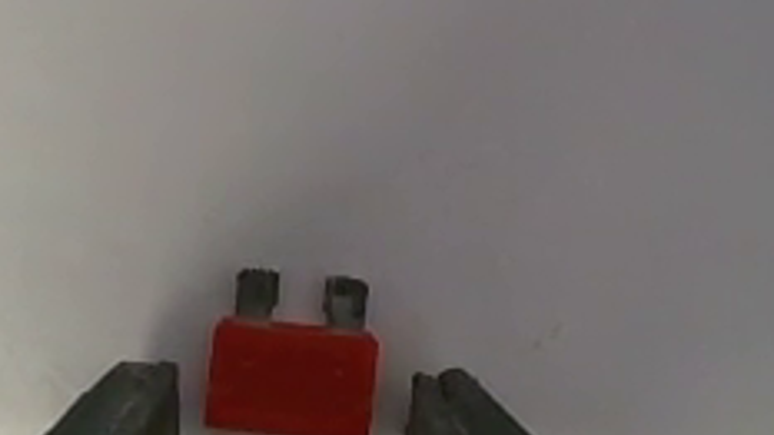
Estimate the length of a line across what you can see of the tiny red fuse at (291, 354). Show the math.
True size ≈ 1.9 cm
Edges: (210, 347), (376, 362)
Size in the image = √((376 - 210)² + (362 - 347)²) = 167 px
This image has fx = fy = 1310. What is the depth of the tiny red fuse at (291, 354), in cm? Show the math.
Depth = focal length × true size / size in the image = 1310 × 1.9 / 167 = 14.9 cm
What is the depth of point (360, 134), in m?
0.147
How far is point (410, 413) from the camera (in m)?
0.145
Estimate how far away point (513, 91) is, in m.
0.146
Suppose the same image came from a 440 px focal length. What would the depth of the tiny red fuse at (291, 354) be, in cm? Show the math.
Depth = focal length × true size / size in the image = 440 × 1.9 / 167 = 5.0 cm
